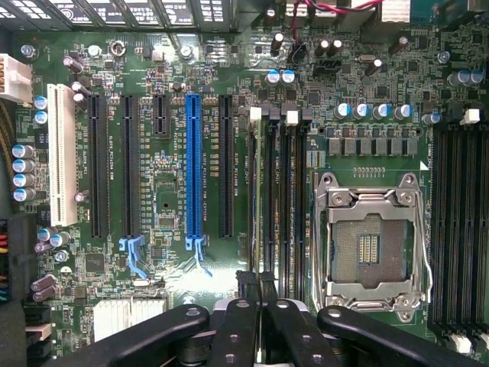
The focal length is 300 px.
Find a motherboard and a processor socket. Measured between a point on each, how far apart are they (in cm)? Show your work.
Motherboard: at (187, 160), depth ≈ 19.0 cm
Processor socket: at (369, 252), depth ≈ 20.1 cm
Difference across the image ≈ 13.4 cm
Depth difference = 20.1 - 19.0 = 1.1 cm
Total distance = √(difference across the image² + depth difference²) = √(13.4² + 1.1²) = 13.4 cm
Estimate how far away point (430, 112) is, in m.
0.201
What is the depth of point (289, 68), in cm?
19.7
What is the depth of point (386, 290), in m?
0.201
